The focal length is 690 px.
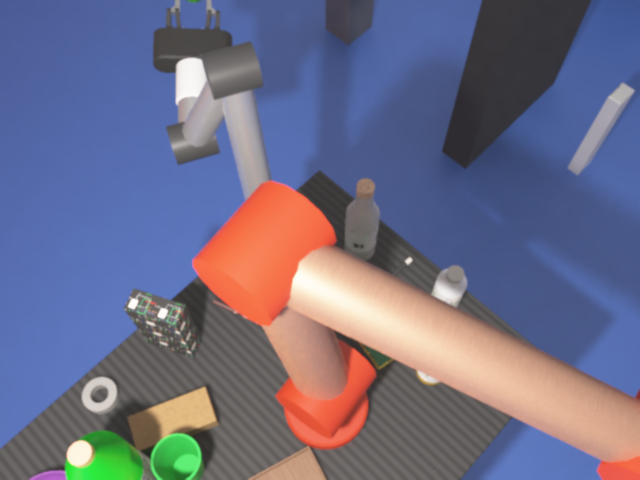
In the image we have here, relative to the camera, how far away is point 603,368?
213.9 centimetres

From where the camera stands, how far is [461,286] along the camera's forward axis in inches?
47.30

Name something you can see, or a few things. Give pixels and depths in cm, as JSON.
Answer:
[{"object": "bottle", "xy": [106, 459], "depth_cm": 90.6}, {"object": "box", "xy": [173, 419], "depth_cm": 116.4}]

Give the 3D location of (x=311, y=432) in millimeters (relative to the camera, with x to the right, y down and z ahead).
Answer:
(-14, 323, 1152)

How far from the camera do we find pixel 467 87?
2153 millimetres

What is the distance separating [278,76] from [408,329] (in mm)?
2080

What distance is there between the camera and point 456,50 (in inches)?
107.34

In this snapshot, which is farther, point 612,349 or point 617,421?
point 612,349

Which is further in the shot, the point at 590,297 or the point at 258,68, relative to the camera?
the point at 590,297

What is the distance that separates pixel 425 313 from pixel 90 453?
0.464m

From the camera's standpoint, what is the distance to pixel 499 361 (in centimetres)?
75.7

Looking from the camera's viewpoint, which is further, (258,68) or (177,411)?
(177,411)

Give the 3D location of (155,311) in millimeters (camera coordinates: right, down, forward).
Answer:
(-264, 115, 1104)

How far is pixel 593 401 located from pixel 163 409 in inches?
27.83

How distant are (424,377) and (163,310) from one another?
462mm

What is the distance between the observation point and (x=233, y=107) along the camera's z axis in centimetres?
103.5

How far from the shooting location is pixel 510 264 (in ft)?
7.554

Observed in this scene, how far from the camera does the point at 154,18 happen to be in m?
2.815
